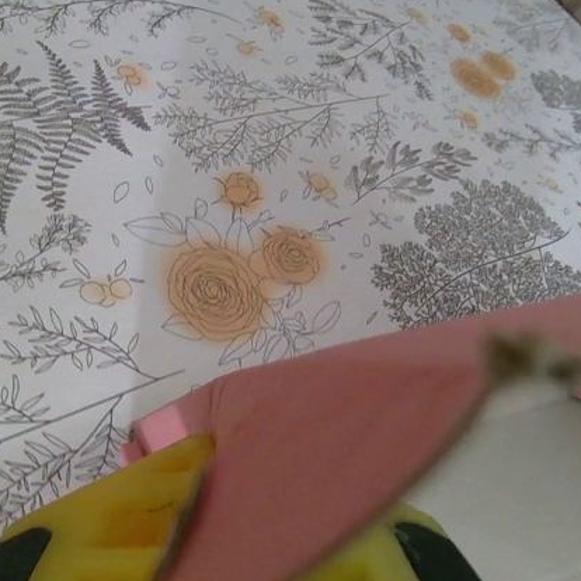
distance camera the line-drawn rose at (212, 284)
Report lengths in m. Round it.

around 0.22 meters

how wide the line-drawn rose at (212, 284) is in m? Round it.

around 0.04 meters

